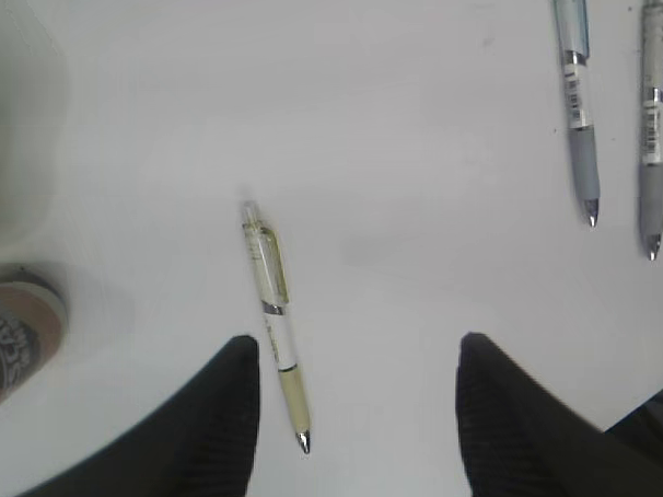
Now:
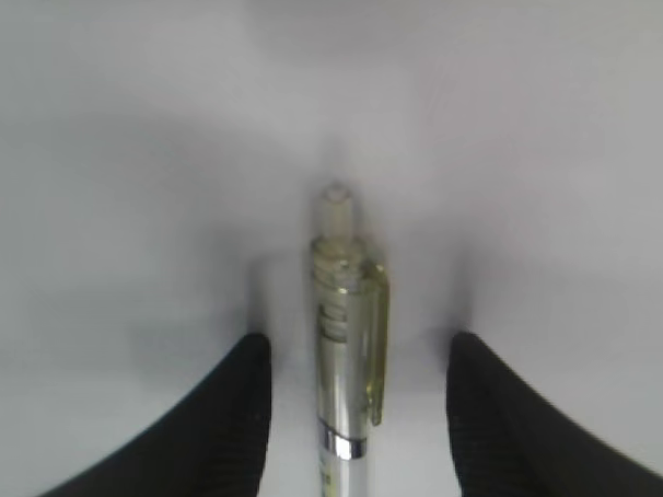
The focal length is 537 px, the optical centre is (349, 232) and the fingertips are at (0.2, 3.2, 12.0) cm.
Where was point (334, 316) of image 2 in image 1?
[254, 249]
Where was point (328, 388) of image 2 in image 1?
[261, 282]
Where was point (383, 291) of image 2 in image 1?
[272, 239]
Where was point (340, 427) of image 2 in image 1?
[271, 299]
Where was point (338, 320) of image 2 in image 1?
[256, 250]
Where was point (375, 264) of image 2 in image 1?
[267, 229]
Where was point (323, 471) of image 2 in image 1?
[267, 326]
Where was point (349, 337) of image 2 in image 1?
[262, 257]
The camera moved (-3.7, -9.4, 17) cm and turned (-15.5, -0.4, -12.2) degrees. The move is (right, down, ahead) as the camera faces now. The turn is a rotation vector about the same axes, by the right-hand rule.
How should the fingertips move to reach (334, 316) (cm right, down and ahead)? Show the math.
In image 1: (254, 249)
Lens distortion: small
Without the rotation = (254, 249) rotated by (15.5, 0.4, 12.2) degrees = (269, 81)
Disparity in y = 81 - 316 = -235 px
Pixels from centre = 81 - 232 = -151 px
Depth = (focal length * move down - pixels from centre * move ahead) / disparity = (537 * (-9.4) - (-151) * 17) / (-235) = (-5047.8 - (-2567)) / (-235) = -2480.8 / (-235) = 10.6 cm
Right of the camera = (x - centre x) * depth / focal length = (334 - 349) * 10.6 / 537 = -0.3 cm
Down from the camera = (y - centre y) * depth / focal length = (316 - 232) * 10.6 / 537 = 1.7 cm
From the fingertips = (right, down, depth) - fingertips = (-0.3, 1.7, 10.6) - (0.2, 3.2, 12.0) = (-0.5, -1.5, -1.4) cm
Between the fingers? no
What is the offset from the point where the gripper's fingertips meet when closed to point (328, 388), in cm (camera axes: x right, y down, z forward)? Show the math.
In image 1: (261, 282)
Lens distortion: small
Without the rotation = (261, 282) rotated by (15.5, 0.4, 12.2) degrees = (270, 117)
Disparity in y = 117 - 388 = -271 px
Pixels from centre = 117 - 232 = -115 px
Depth = (focal length * move down - pixels from centre * move ahead) / disparity = (537 * (-9.4) - (-115) * 17) / (-271) = (-5047.8 - (-1955)) / (-271) = -3092.8 / (-271) = 11.4 cm
Right of the camera = (x - centre x) * depth / focal length = (328 - 349) * 11.4 / 537 = -0.4 cm
Down from the camera = (y - centre y) * depth / focal length = (388 - 232) * 11.4 / 537 = 3.3 cm
From the fingertips = (right, down, depth) - fingertips = (-0.4, 3.3, 11.4) - (0.2, 3.2, 12.0) = (-0.6, 0.1, -0.6) cm
Between the fingers? yes
